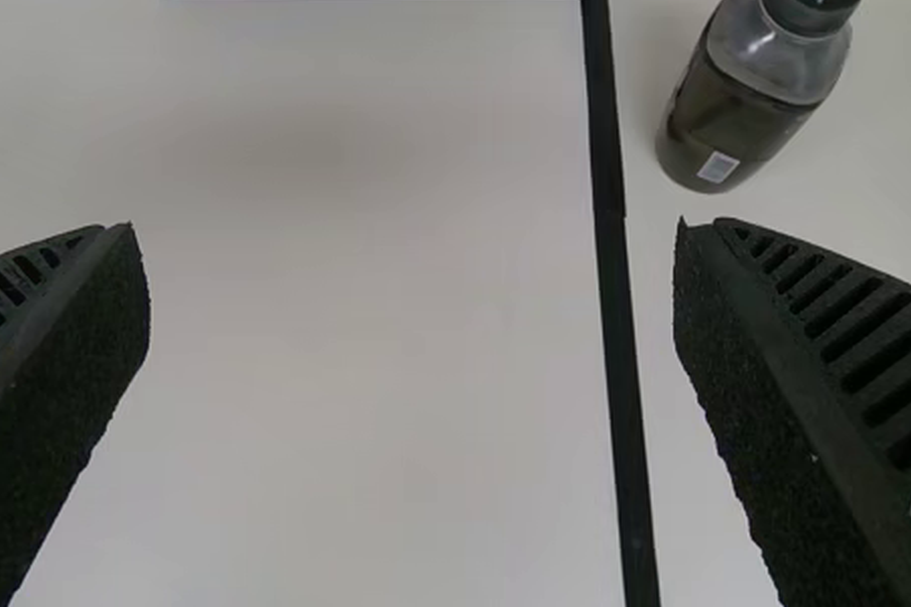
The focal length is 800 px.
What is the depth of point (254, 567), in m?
0.383
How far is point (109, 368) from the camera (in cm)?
10.5
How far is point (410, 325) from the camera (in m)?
0.437
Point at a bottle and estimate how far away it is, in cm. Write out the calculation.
Pixel: (772, 51)
Edges: (700, 38), (823, 99)
Size in pixels = sqrt((823 - 700)^2 + (99 - 38)^2) = 137 px
Real size ≈ 6.4 cm
Depth = focal length * real size / size in pixels = 800 * 6.4 / 137 = 37.4 cm
